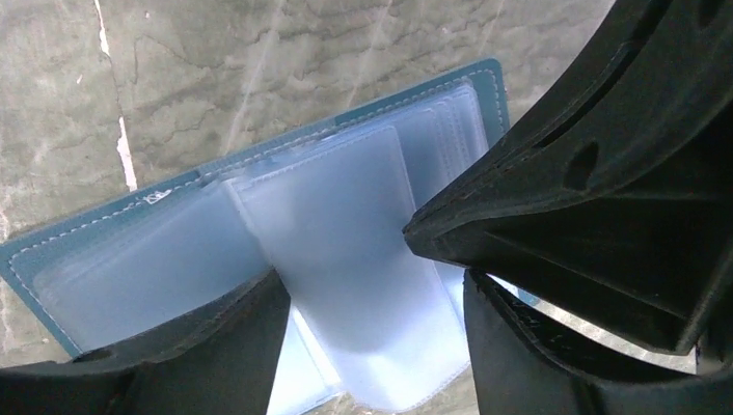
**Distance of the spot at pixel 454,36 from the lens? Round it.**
~14 centimetres.

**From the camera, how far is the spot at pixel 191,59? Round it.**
~13 centimetres.

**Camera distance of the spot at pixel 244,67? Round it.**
~13 centimetres.

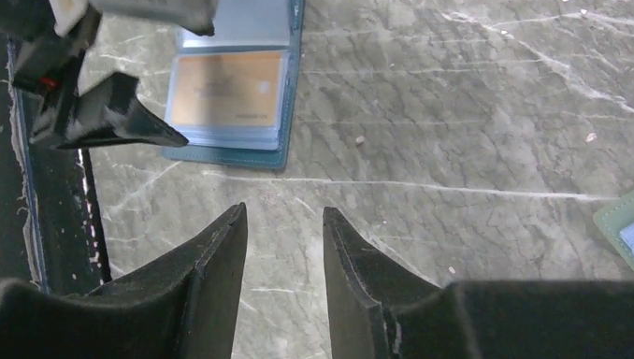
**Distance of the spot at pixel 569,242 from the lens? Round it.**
~23 centimetres.

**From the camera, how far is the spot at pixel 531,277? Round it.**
~24 centimetres.

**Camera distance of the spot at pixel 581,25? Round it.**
~24 centimetres.

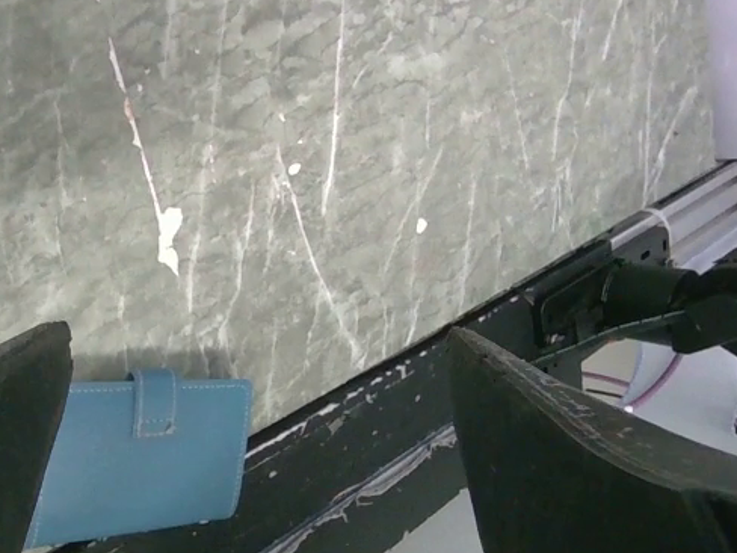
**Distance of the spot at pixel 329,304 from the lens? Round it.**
~39 centimetres.

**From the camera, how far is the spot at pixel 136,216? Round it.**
~30 centimetres.

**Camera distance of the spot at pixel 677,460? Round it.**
~8 centimetres.

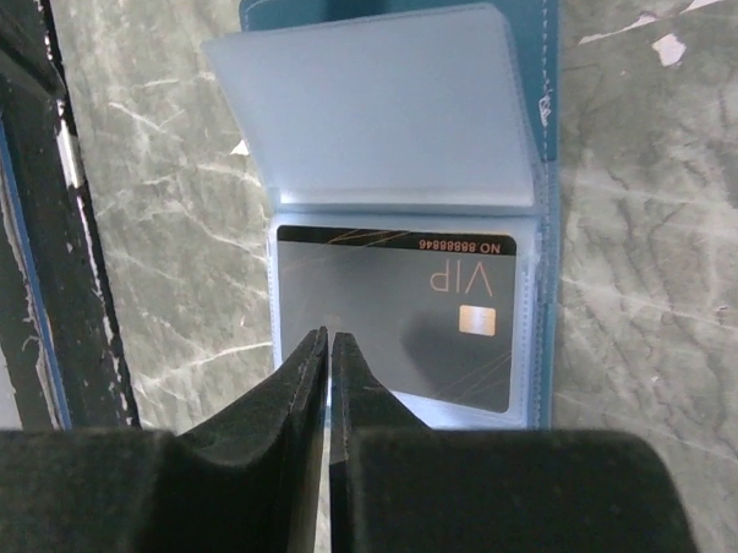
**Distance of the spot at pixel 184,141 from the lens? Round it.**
~23 centimetres.

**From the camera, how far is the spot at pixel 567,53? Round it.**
~15 centimetres.

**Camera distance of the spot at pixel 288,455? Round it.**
~7 centimetres.

